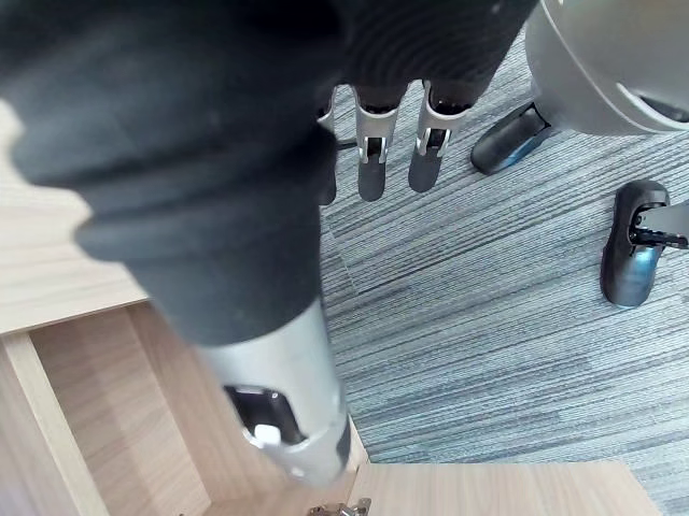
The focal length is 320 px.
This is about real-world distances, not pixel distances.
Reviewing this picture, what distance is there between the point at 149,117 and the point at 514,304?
0.616 metres

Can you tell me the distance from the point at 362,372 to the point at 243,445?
0.913ft

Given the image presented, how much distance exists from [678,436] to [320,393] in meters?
0.757

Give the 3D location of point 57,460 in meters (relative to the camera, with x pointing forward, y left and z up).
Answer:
(0.233, 0.200, -0.138)

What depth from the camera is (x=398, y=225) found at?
1.938ft

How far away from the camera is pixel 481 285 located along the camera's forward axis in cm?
56.5

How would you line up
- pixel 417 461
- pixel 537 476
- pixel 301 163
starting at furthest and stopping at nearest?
pixel 417 461 → pixel 537 476 → pixel 301 163

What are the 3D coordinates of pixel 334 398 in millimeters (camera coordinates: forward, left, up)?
(68, 0, -27)

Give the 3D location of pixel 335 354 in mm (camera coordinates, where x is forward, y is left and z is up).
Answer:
(660, -1, -171)

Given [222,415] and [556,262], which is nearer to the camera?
[556,262]

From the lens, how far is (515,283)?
1.803 ft

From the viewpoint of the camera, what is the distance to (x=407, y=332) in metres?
0.614

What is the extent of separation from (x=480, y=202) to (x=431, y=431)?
436mm

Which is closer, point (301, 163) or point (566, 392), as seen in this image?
point (301, 163)

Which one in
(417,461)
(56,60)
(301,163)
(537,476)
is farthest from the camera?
(417,461)

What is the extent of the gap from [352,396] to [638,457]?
0.492 meters

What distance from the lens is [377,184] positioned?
17.9 centimetres

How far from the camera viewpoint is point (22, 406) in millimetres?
234

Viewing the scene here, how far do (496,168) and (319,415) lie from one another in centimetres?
56.1

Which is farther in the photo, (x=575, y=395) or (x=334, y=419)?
(x=575, y=395)

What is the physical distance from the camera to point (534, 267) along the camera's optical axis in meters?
0.538

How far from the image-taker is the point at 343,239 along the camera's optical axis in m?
0.624

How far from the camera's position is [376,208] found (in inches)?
23.56
